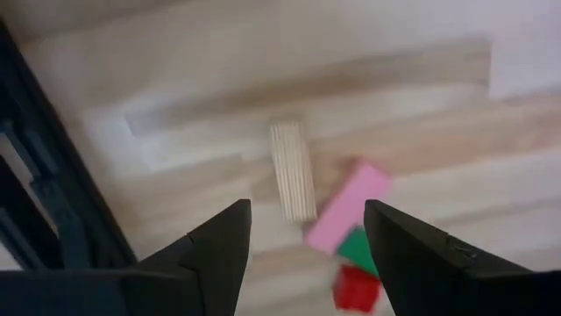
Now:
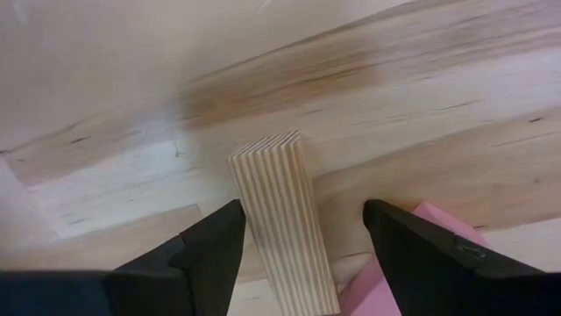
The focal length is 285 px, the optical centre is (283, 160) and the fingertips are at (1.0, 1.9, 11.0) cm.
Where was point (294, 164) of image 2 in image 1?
[301, 133]
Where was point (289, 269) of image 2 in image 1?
[292, 192]
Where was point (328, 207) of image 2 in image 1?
[315, 158]
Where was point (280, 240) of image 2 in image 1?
[290, 177]
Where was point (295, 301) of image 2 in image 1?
[293, 208]
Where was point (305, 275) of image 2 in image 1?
[302, 193]
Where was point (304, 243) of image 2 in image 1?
[302, 180]
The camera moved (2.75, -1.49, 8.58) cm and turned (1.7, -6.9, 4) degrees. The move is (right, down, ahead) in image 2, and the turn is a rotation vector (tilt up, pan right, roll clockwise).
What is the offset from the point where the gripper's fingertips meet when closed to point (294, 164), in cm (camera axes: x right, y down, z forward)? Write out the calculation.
Match in image 1: (301, 133)
Lens distortion: small
Corrected for the turn = (301, 133) rotated by (-1.7, 6.9, -4) degrees = (334, 139)
Parallax in x = 334 - 294 = 40 px
Pixels from centre = 334 - 283 = 51 px
Depth = (focal length * move right - pixels from centre * move ahead) / parallax = (285 * 2.75 - 51 * 8.58) / 40 = (783.75 - 437.58) / 40 = 346.17 / 40 = 8.7 cm
Right of the camera = (x - centre x) * depth / focal length = (294 - 283) * 8.7 / 285 = 0.3 cm
Down from the camera = (y - centre y) * depth / focal length = (164 - 160) * 8.7 / 285 = 0.1 cm
From the fingertips = (right, down, depth) - fingertips = (0.3, 0.1, 8.7) - (1.0, 1.9, 11.0) = (-0.7, -1.8, -2.3) cm
Between the fingers? no
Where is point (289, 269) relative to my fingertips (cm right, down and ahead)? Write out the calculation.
Match in image 1: (292, 192)
Lens distortion: small
Corrected for the turn = (292, 192) rotated by (-1.7, 6.9, -4) degrees = (329, 199)
Parallax in y = 199 - 269 = -70 px
Pixels from centre = 199 - 160 = 39 px
Depth = (focal length * move down - pixels from centre * move ahead) / parallax = (285 * (-1.49) - 39 * 8.58) / (-70) = (-424.65 - 334.62) / (-70) = -759.27 / (-70) = 10.8 cm
Right of the camera = (x - centre x) * depth / focal length = (289 - 283) * 10.8 / 285 = 0.2 cm
Down from the camera = (y - centre y) * depth / focal length = (269 - 160) * 10.8 / 285 = 4.1 cm
From the fingertips = (right, down, depth) - fingertips = (0.2, 4.1, 10.8) - (1.0, 1.9, 11.0) = (-0.8, 2.2, -0.2) cm
Between the fingers? no
